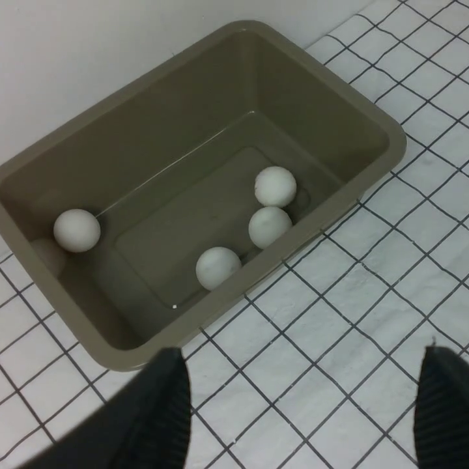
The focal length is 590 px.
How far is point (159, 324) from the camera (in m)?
0.52
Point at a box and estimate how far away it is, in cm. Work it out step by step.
Pixel: (163, 104)
Opposite edges: (42, 292), (332, 73)
Size in the image = √((332 − 42)² + (292 − 73)²) = 363 px
Physical size ≈ 30.8 cm
Depth = focal length × physical size ÷ size in the image = 590 × 30.8 ÷ 363 = 50.1 cm
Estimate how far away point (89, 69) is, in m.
0.51
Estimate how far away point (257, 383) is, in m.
0.48
